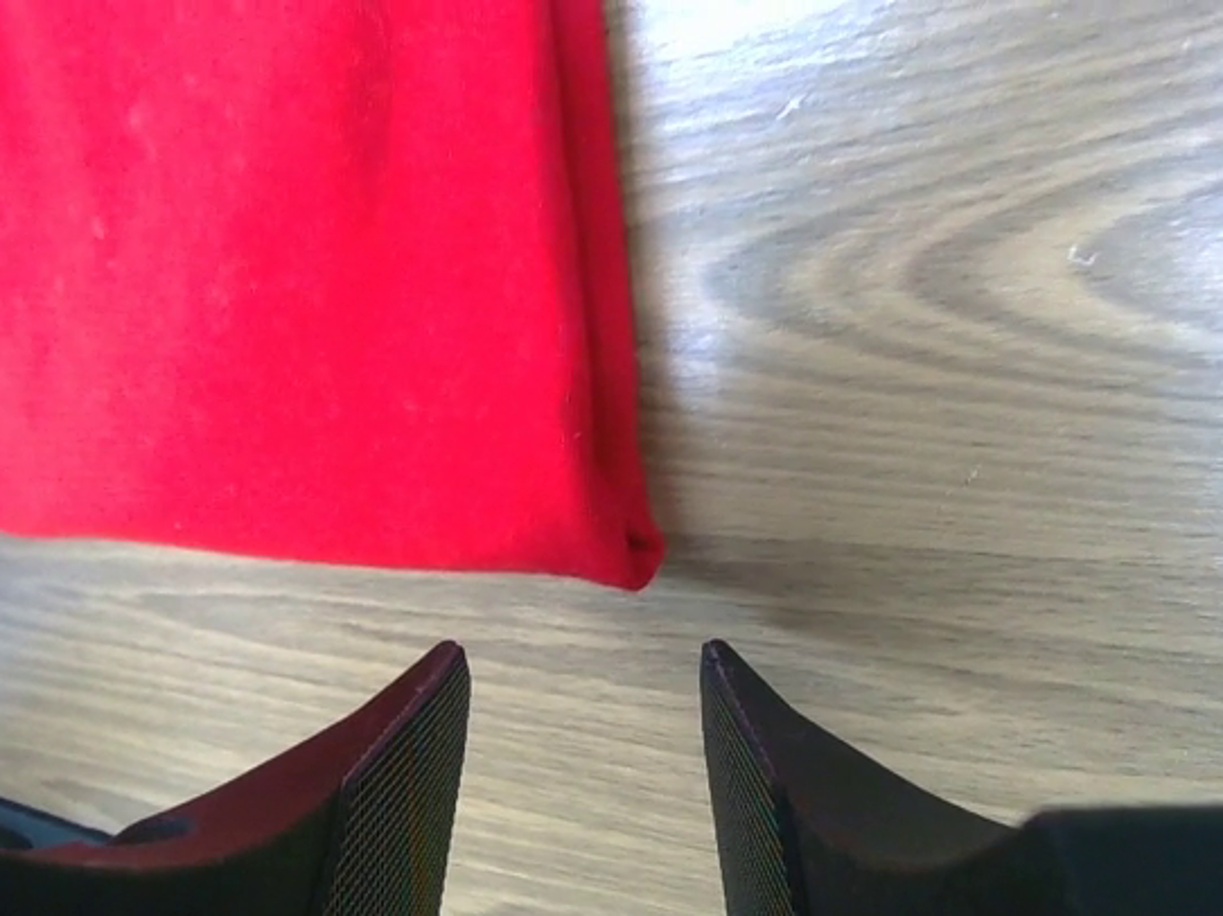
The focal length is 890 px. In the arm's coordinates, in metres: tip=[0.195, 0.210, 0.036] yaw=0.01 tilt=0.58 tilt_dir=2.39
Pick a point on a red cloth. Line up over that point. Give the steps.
Red cloth: pixel (256, 276)
Going straight down, the gripper lands at: (641, 592)
Error right in the picture ≈ -0.062 m
Error up in the picture ≈ 0.058 m
Picture right, in the arm's axes = (cos(yaw), sin(yaw)) = (cos(0.01), sin(0.01)) = (1.000, 0.010)
Picture up, in the arm's axes = (-sin(yaw), cos(yaw)) = (-0.010, 1.000)
Move = error right × picture right + error up × picture up = -0.062 × (1.000, 0.010) + 0.058 × (-0.010, 1.000) = (-0.063, 0.057) m
Target = tip + move = (0.195, 0.210) + (-0.063, 0.057) = (0.132, 0.267) m
Length of the move = √((-0.063)² + 0.057²) = 0.085 m
Lined up before moving (within 0.02 m)? 0.085 ≥ 0.02, so no
